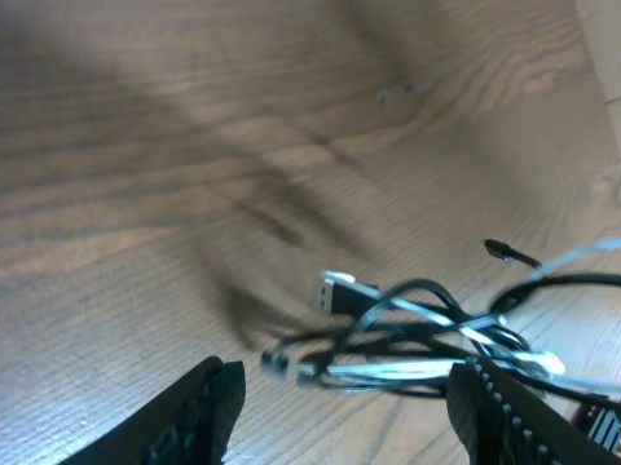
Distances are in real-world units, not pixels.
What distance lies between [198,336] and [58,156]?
0.121 meters

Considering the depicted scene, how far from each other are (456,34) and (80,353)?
451 millimetres

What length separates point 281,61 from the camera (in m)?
0.311

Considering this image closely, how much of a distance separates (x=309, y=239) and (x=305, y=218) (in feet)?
0.050

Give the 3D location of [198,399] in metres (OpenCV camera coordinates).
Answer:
(-0.020, 0.030, 0.077)

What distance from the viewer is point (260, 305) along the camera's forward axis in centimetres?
27.6

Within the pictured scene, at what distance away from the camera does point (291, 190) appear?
0.989 feet

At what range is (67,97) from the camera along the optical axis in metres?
0.232

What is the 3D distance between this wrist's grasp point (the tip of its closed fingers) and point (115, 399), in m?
0.177

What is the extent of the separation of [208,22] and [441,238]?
0.260 meters

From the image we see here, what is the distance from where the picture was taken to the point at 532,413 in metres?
0.066

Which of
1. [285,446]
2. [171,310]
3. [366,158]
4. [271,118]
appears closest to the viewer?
[171,310]

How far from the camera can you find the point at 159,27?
0.867ft

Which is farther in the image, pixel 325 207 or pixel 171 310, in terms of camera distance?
pixel 325 207

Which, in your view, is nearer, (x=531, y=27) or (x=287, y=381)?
(x=287, y=381)

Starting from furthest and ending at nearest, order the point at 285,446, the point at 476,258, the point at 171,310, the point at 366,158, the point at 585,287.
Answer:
1. the point at 585,287
2. the point at 476,258
3. the point at 366,158
4. the point at 285,446
5. the point at 171,310

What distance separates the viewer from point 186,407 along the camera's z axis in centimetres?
7.2

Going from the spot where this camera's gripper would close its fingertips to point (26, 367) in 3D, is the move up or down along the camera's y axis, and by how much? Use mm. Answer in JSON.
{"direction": "down", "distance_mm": 29}

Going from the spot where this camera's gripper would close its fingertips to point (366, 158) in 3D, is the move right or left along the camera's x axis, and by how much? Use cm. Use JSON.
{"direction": "right", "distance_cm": 3.9}

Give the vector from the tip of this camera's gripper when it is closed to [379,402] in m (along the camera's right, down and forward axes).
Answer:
(0.046, 0.097, 0.224)

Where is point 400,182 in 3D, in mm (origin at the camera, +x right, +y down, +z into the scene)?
(80, -44, 364)

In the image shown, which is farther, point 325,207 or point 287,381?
point 325,207

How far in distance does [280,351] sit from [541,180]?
41.7 centimetres

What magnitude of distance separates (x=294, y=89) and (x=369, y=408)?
0.246m

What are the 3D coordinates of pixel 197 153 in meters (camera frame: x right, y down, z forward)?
(-0.069, -0.049, 0.267)

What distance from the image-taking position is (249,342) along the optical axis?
26.9 centimetres

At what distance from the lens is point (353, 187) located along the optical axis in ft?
1.095
